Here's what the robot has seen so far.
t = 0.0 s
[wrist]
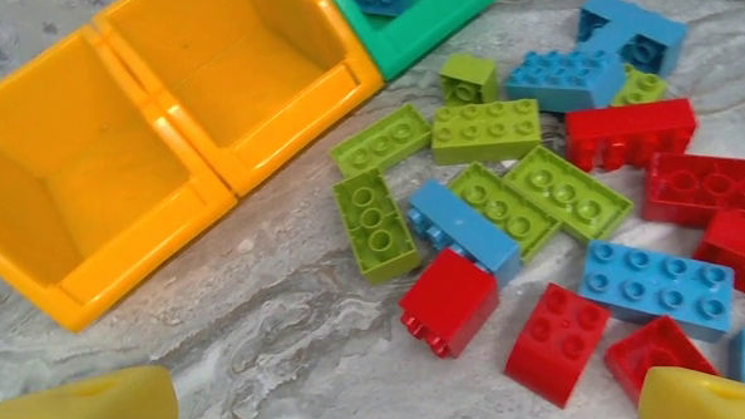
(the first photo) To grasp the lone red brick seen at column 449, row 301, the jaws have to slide right.
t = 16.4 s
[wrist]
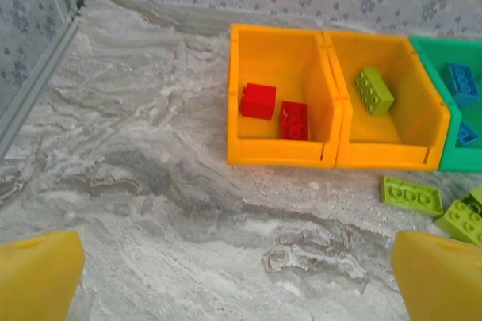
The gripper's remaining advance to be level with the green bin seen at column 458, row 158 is 23.5 cm.
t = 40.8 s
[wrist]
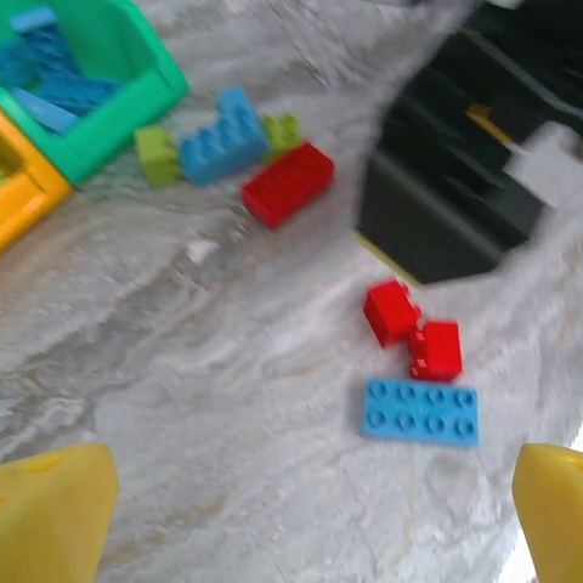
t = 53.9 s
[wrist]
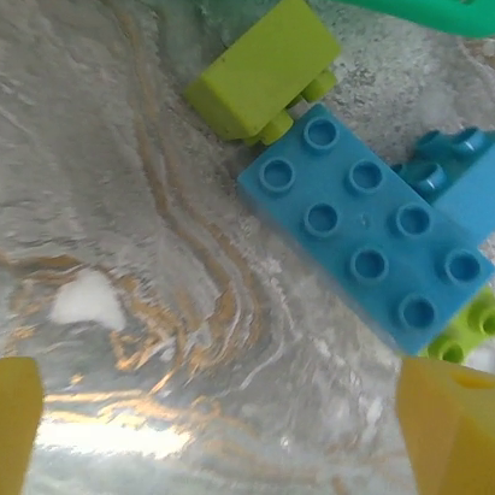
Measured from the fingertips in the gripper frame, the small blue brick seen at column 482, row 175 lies 7.1 cm right, 2.5 cm up and 4.9 cm forward.
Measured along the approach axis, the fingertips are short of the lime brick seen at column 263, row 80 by 4.5 cm.
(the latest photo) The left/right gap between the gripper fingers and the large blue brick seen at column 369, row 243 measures 3.9 cm right.
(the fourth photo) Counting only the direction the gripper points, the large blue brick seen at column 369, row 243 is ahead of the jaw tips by 3.7 cm.
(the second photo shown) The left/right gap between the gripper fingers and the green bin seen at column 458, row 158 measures 25.2 cm right.
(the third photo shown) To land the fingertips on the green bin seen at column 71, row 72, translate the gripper 19.9 cm left, 6.8 cm up and 35.6 cm forward.
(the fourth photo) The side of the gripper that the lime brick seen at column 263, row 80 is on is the right.
